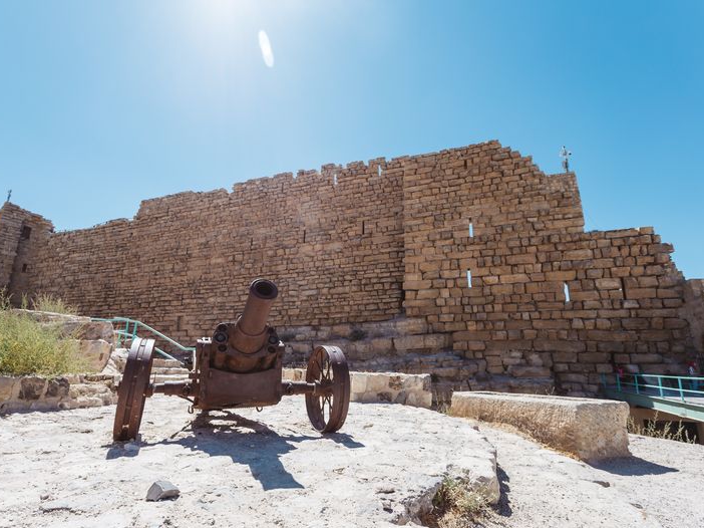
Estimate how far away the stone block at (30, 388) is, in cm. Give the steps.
Edges: (19, 388), (44, 388)
Actual size ≈ 25.4 cm
Apparent size = 44 - 19 = 25 px
Focal length ≈ 400 px
Distance from the camera = focal length × actual size / apparent size = 400 × 25.4 / 25 = 406.4 cm
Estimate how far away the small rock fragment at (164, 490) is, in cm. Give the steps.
Edges: (145, 496), (180, 491)
Actual size ≈ 15.9 cm
Apparent size = √((180 - 145)² + (496 - 491)²) = 35 px
Distance from the camera = focal length × actual size / apparent size = 400 × 15.9 / 35 = 181.7 cm
